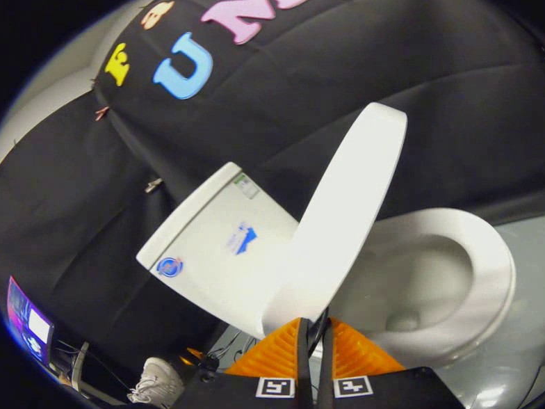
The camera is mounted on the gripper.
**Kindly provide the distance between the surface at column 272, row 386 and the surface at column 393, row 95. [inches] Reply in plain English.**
In the real scene, the surface at column 272, row 386 and the surface at column 393, row 95 are separated by 25 inches, point to point.

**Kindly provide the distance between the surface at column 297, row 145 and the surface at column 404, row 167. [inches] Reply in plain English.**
In the real scene, the surface at column 297, row 145 and the surface at column 404, row 167 are separated by 14 inches, point to point.

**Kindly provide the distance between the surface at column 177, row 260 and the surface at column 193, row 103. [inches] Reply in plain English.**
In the real scene, the surface at column 177, row 260 and the surface at column 193, row 103 are separated by 29 inches, point to point.

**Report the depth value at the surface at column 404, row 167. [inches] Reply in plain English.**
The surface at column 404, row 167 lies at roughly 23 inches from the camera.

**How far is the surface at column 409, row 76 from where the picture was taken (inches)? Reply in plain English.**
In this image, the depth of the surface at column 409, row 76 is roughly 16 inches.

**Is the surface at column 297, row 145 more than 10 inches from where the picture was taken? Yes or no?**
Yes.

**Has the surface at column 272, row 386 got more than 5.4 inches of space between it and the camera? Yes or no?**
No.

